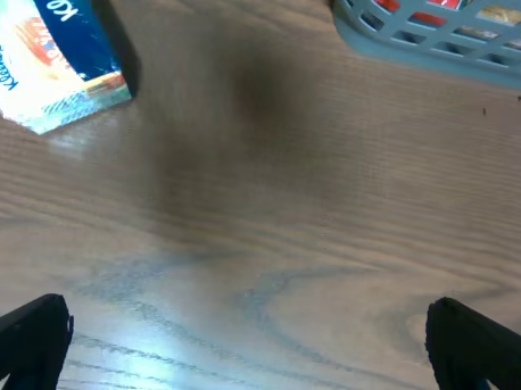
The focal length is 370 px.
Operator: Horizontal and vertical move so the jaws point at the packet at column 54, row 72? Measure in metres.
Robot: 0.116 metres left, 0.036 metres up.
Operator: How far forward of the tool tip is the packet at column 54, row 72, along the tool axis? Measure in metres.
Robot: 0.158 metres.
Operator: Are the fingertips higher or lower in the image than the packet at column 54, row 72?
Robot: Lower.
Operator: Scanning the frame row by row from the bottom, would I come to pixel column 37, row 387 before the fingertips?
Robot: Yes.
